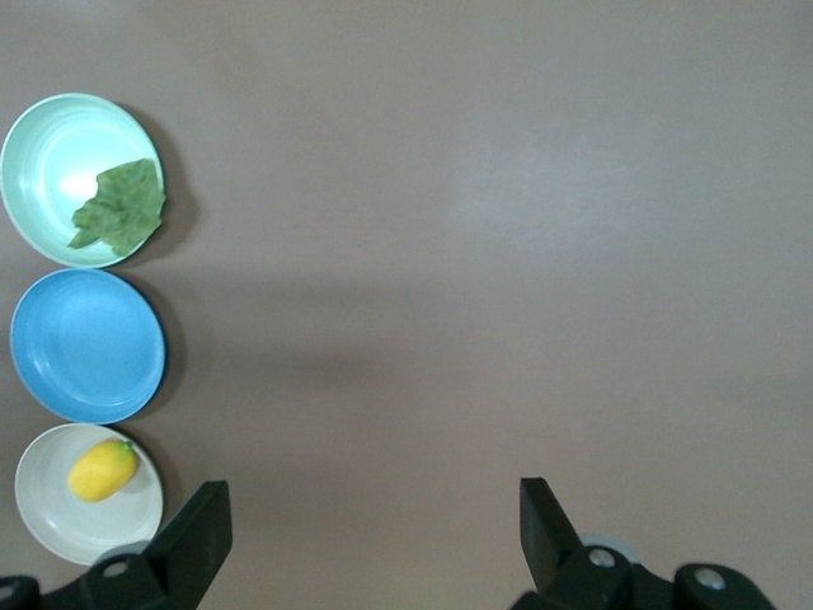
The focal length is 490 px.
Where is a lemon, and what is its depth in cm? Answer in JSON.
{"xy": [106, 467], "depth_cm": 59.3}
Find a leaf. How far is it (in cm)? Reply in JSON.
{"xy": [122, 215], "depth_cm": 58.1}
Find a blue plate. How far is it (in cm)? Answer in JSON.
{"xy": [85, 333], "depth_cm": 62.2}
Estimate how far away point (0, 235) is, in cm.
61.6
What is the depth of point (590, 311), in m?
0.570
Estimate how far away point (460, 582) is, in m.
0.634
